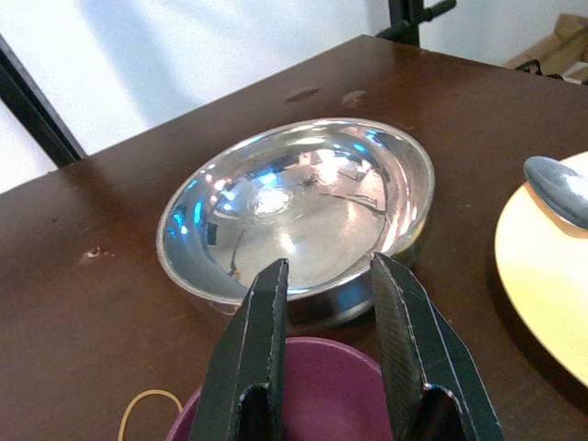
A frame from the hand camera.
Measured from the camera, the closer of the spot at <146, 134> and the spot at <474, 104> is the spot at <474, 104>.
Between the spot at <125, 233> and the spot at <213, 367>, the lens is nearest to the spot at <213, 367>.
Measured from the camera, the spot at <395, 381> is 7.8 cm away.
